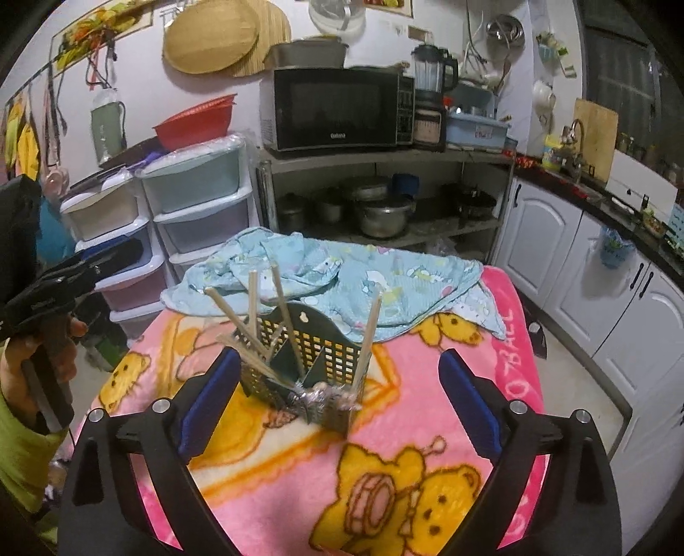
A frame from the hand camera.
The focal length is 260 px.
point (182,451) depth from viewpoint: 5.6 centimeters
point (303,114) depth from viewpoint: 63.4 centimeters
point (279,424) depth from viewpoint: 33.2 centimeters
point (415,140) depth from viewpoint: 83.3 centimeters
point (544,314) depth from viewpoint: 108.0 centimeters
